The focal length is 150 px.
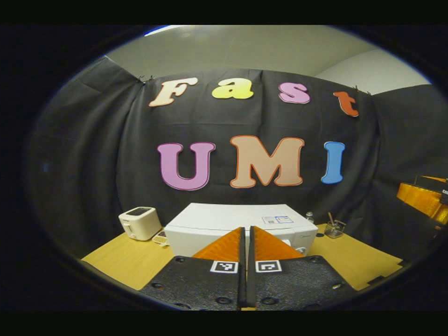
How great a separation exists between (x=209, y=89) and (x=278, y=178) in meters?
0.636

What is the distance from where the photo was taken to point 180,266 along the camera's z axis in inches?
2.64

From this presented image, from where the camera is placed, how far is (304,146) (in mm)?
657

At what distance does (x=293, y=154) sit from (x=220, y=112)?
42.8 centimetres

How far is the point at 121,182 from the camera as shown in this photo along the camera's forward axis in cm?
73.6

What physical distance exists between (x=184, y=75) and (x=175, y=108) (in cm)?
26.1

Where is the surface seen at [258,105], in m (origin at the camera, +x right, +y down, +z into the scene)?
(0.160, -0.358, 0.670)

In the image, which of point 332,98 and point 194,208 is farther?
point 332,98

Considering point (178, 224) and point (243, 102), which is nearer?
point (178, 224)

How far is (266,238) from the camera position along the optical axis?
0.111 meters

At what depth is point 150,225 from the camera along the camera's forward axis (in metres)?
0.617

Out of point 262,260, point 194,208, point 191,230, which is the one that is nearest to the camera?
point 262,260

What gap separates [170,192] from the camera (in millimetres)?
722

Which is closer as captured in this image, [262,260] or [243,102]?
[262,260]

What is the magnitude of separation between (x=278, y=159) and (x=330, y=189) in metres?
0.353

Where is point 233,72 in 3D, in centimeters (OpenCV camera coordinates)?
(3.1, -60.7, 68.1)

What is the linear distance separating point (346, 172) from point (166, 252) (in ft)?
3.319

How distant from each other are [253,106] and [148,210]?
2.578 ft

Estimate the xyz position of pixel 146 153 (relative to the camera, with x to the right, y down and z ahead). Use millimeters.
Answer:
(-426, -93, 731)

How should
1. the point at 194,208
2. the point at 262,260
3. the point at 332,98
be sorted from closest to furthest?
the point at 262,260 < the point at 194,208 < the point at 332,98

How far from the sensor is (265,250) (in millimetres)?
90

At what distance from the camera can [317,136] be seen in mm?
647

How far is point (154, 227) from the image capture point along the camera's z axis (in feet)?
2.119
